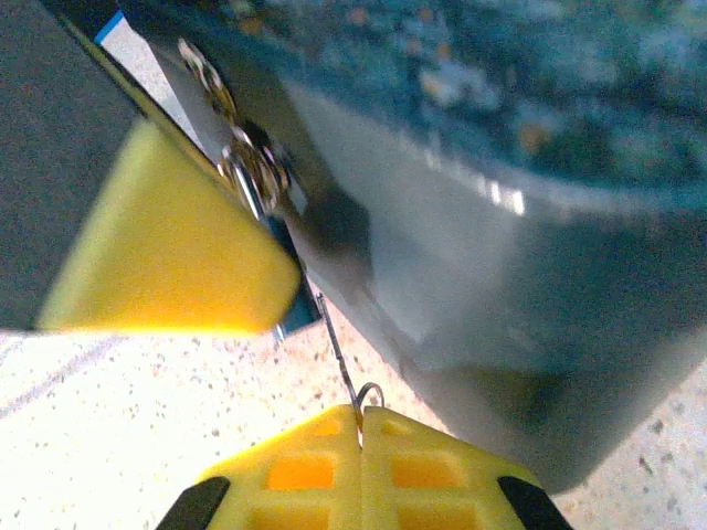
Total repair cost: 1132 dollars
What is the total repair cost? The total repair cost is 1132 dollars.
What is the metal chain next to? The metal chain is next to the large grey object with a smooth side.
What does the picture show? A close, blurry view of yellow gripper fingers holding a thin piece of metal beside a grey, smooth-sided object, with a small chain and a speckled pale surface behind.
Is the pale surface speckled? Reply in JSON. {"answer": "yes"}
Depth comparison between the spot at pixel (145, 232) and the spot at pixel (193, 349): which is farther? The spot at pixel (193, 349), I'd say.
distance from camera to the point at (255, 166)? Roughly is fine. It's 0.09 m away.
